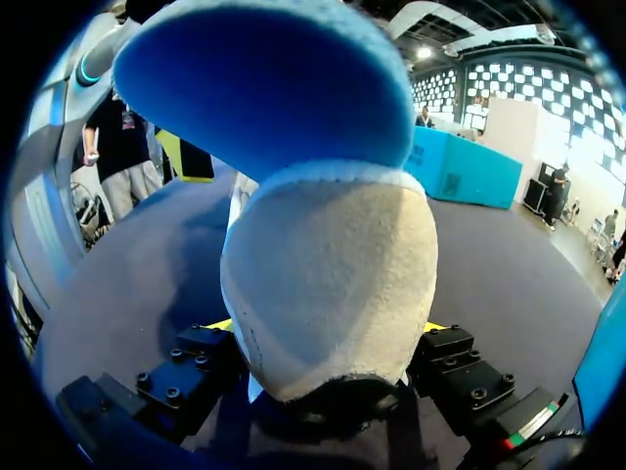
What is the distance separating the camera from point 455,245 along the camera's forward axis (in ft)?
0.79

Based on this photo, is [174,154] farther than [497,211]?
No

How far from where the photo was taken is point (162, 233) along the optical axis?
0.22 meters

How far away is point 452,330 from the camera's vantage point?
7.2cm

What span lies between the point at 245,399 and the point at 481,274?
259 millimetres

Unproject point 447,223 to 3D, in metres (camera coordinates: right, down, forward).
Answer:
(0.195, -0.028, 0.292)

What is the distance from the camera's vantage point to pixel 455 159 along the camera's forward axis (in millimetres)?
326

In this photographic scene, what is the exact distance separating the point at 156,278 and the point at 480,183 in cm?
58.5

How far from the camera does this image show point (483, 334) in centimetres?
12.6

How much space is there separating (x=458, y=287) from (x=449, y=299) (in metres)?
0.02

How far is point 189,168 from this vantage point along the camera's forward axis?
7.8 cm

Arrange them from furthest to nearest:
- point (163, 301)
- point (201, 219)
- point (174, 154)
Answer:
point (201, 219), point (163, 301), point (174, 154)

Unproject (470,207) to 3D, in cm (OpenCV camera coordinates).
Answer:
(31.9, -7.5, 37.1)

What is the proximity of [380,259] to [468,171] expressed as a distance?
432 millimetres

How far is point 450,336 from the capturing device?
0.223ft

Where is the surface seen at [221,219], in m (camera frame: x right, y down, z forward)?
(-0.147, -0.029, 0.260)

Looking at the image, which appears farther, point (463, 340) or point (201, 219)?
point (201, 219)

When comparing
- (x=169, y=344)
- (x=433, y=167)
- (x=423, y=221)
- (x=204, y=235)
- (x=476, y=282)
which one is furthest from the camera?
(x=433, y=167)

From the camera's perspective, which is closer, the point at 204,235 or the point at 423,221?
the point at 423,221

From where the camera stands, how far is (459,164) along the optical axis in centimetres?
33.4

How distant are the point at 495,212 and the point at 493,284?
0.998 feet

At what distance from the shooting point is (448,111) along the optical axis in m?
4.69

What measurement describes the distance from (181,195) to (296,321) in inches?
16.73
